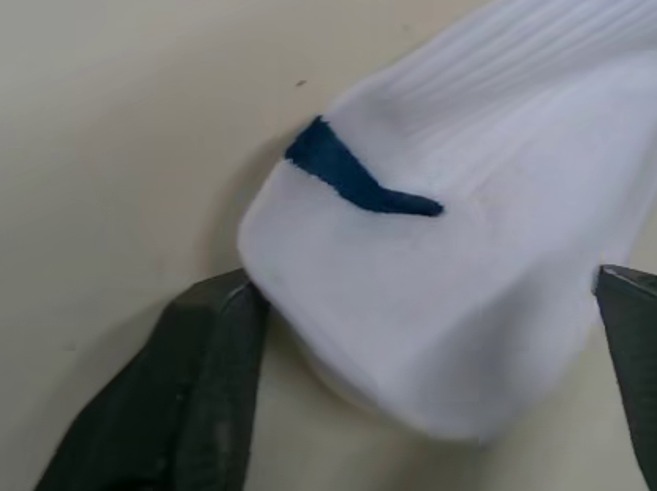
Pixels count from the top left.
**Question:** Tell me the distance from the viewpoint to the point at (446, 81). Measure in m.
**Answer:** 0.112

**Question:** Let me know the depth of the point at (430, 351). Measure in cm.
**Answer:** 9.8

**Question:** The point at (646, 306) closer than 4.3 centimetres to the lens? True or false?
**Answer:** false

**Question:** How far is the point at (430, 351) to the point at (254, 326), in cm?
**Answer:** 3.0

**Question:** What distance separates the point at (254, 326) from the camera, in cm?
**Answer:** 8.4

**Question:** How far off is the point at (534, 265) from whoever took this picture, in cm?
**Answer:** 11.0

